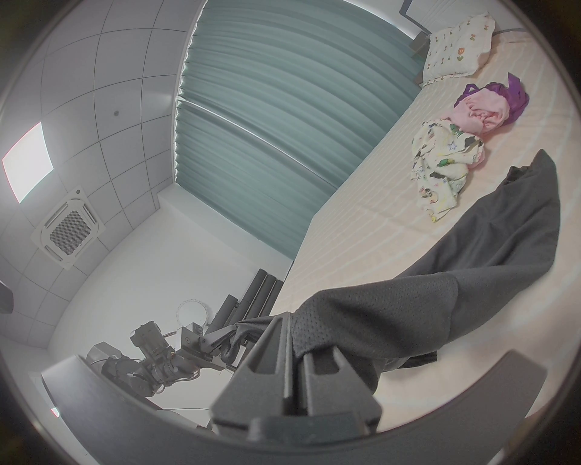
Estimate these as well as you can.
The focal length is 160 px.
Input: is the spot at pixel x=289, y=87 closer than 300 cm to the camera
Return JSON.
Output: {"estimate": true}
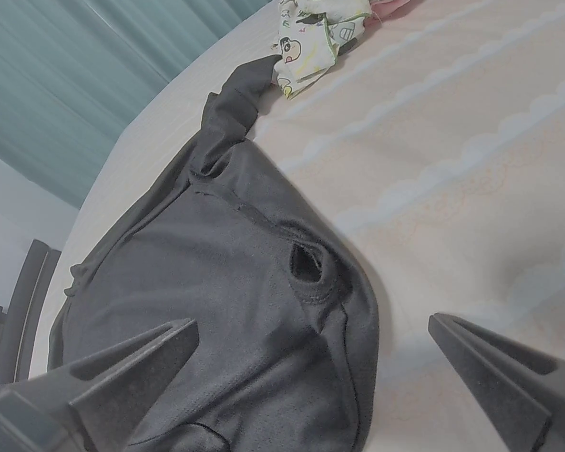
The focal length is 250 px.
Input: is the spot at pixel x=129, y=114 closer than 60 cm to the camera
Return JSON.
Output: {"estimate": false}
